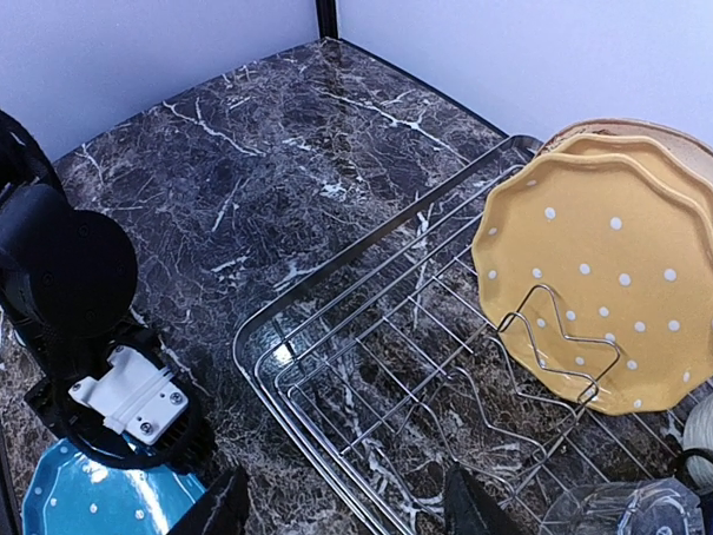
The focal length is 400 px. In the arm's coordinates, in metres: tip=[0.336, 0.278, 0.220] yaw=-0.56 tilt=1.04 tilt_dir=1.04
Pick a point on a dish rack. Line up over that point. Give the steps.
Dish rack: at (377, 362)
Spot straight below the gripper: (360, 513)
Error right in the picture: about 0.017 m
Error up in the picture: about 0.124 m
Picture right, in the arm's axes = (cos(yaw), sin(yaw)) = (cos(-0.56), sin(-0.56)) = (0.847, -0.531)
Picture up, in the arm's axes = (-sin(yaw), cos(yaw)) = (0.531, 0.847)
Move = error right * picture right + error up * picture up = 0.017 * (0.847, -0.531) + 0.124 * (0.531, 0.847) = (0.080, 0.096) m
Goal = tip + move = (0.336, 0.278) + (0.080, 0.096) = (0.416, 0.374) m
Length of the move = sqrt(0.080^2 + 0.096^2) = 0.125 m
Lined up before moving (within 0.02 m)? 0.125 >= 0.02, so no
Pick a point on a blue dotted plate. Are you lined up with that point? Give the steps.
Blue dotted plate: at (92, 513)
Spot straight below the gripper: (360, 513)
Error right in the picture: about -0.223 m
Error up in the picture: about -0.025 m
Picture right, in the arm's axes = (cos(yaw), sin(yaw)) = (cos(-0.56), sin(-0.56)) = (0.847, -0.531)
Picture up, in the arm's axes = (-sin(yaw), cos(yaw)) = (0.531, 0.847)
Move = error right * picture right + error up * picture up = -0.223 * (0.847, -0.531) + (-0.025) * (0.531, 0.847) = (-0.202, 0.097) m
Goal = tip + move = (0.336, 0.278) + (-0.202, 0.097) = (0.134, 0.375) m
Length of the move = sqrt((-0.202)^2 + 0.097^2) = 0.224 m
Lined up (within 0.02 m)? 0.224 >= 0.02, so no
